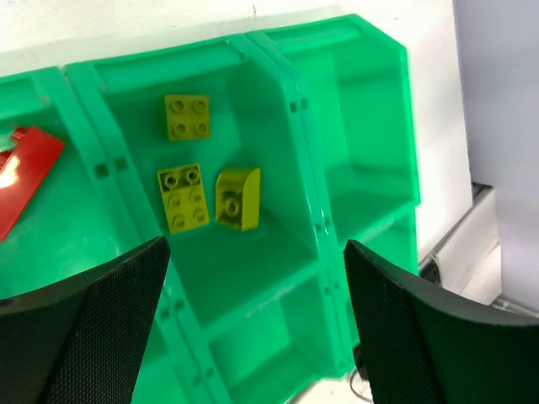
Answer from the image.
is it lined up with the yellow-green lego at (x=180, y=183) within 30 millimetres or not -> no
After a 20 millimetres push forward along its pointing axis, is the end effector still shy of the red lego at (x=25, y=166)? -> yes
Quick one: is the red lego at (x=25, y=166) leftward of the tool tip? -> yes
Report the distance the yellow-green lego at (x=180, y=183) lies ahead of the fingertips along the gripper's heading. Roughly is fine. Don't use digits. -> eighty-five millimetres
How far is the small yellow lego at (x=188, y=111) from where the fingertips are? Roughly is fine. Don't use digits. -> one hundred twenty-eight millimetres
